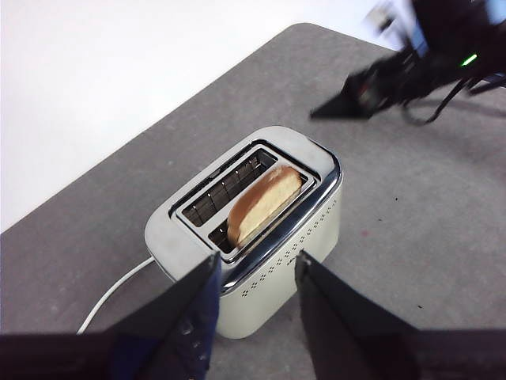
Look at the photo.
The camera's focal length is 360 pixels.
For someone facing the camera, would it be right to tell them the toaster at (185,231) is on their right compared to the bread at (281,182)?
yes
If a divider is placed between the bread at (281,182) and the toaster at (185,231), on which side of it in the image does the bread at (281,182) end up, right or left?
right
